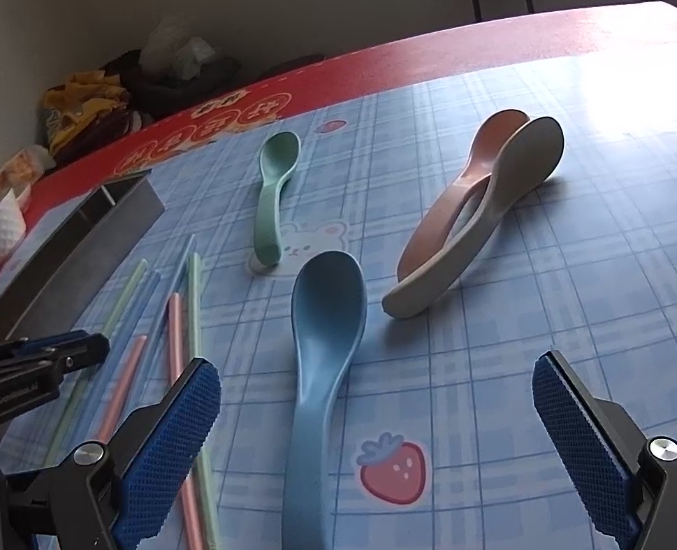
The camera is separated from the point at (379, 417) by 16 centimeters.
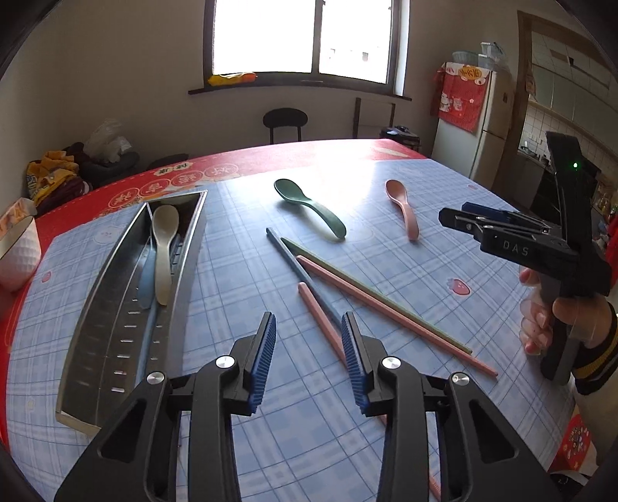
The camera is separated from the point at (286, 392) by 14 centimeters.
